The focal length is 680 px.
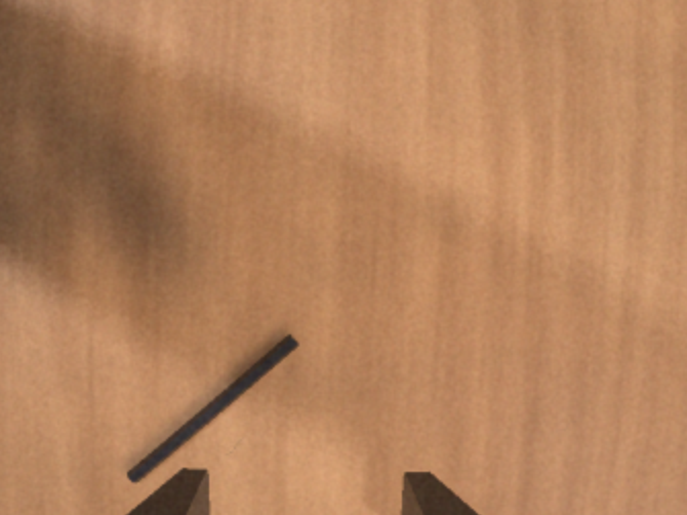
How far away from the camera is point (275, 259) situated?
0.579 feet

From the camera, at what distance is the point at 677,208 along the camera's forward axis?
0.186 m

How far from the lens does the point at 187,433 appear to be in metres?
0.174

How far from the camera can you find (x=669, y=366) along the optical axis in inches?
7.44

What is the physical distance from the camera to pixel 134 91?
17.0 cm

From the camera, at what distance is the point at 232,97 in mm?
173

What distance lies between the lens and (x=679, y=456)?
0.192 m

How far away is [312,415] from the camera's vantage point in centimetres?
18.0

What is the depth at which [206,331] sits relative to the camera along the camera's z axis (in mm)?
176
